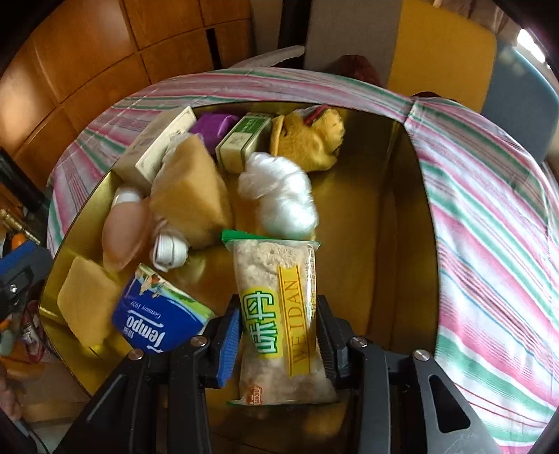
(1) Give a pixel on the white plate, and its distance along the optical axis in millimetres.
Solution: I can't see the white plate here.
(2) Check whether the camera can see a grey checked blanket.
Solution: no
(3) Find a white bag ball. Give the pixel, then the depth in millimetres.
Solution: (283,196), 135 millimeters
(4) Can you see a blue tissue pack?
Solution: yes
